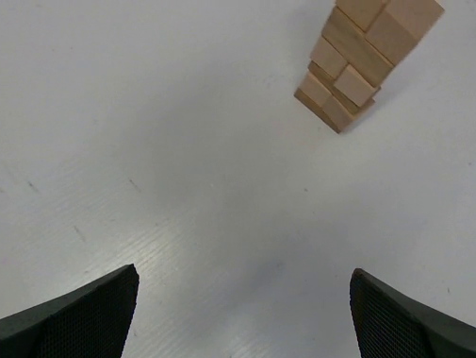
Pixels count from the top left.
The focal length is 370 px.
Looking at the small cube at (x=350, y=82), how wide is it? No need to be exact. I'd say 3 cm.
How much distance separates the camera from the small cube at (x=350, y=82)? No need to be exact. I'd estimate 29 cm.
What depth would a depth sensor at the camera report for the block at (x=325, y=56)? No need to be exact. The camera is 29 cm from the block at (x=325, y=56).
